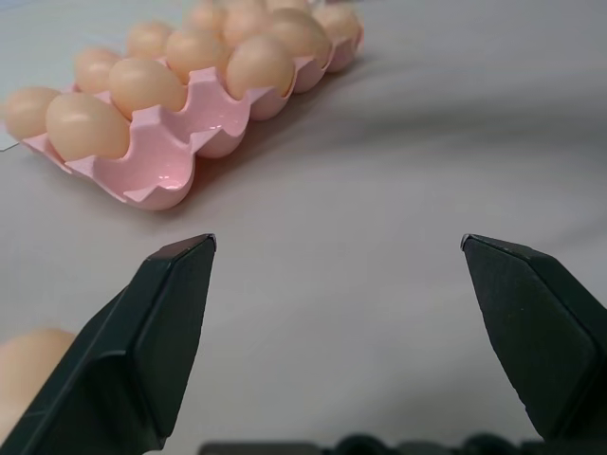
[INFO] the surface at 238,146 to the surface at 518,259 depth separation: 16.1 centimeters
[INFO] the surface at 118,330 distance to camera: 6.1 centimeters
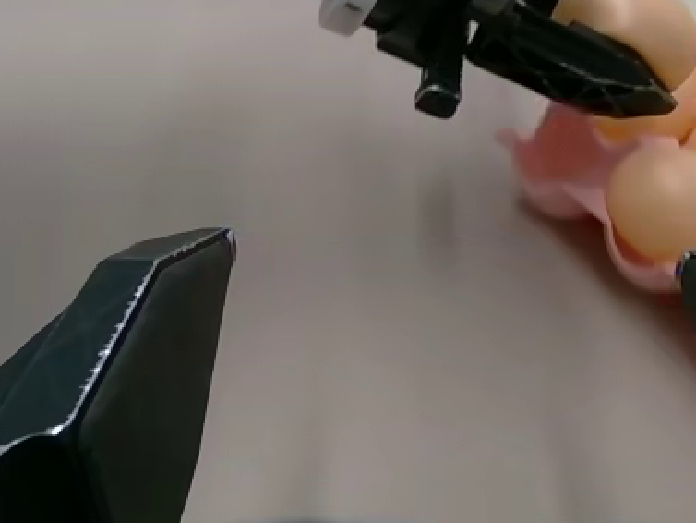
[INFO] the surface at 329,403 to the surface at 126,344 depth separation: 15.8 centimeters
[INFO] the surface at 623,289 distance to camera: 26.3 centimeters
